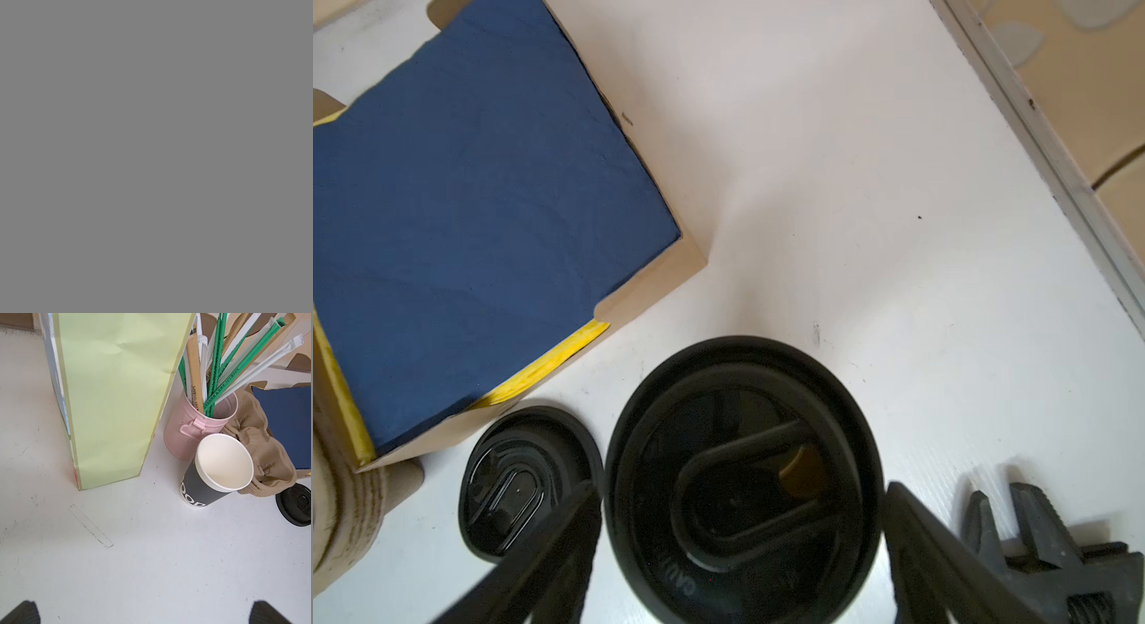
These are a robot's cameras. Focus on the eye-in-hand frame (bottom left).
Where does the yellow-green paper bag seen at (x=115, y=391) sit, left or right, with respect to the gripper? Left.
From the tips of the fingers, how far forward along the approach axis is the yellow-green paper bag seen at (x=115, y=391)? 160 mm.
